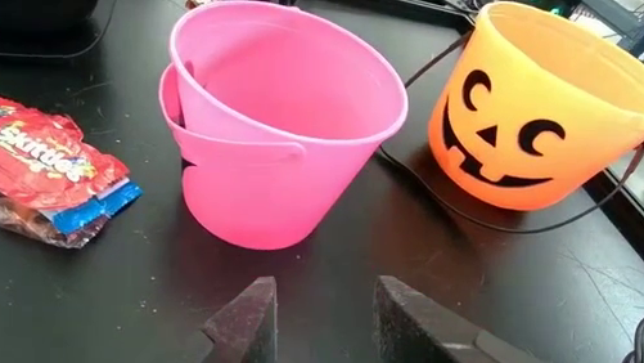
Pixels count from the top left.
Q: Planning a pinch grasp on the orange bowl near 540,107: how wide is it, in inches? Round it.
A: roughly 6 inches
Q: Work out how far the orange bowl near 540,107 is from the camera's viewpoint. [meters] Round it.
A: Depth: 0.31 meters.
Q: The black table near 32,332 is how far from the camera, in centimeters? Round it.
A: Its depth is about 22 centimeters.
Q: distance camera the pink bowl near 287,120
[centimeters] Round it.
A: Depth: 34 centimeters.
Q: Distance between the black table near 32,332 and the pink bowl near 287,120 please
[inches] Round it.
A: I'd say 9 inches.
